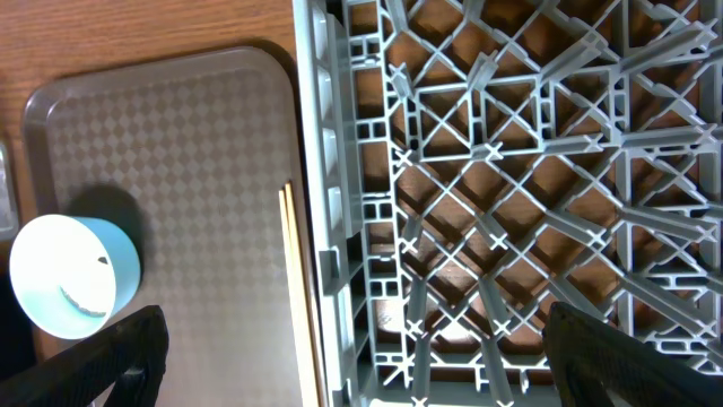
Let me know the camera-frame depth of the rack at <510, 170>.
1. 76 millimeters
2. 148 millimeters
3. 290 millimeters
3
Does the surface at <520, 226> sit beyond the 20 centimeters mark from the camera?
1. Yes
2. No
1
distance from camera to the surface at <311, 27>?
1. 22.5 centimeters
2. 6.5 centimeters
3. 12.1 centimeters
1
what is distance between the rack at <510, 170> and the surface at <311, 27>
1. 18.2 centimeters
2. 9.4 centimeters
1
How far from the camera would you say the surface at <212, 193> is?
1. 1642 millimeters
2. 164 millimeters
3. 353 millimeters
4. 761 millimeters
3
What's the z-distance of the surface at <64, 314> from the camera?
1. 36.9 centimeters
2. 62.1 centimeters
1
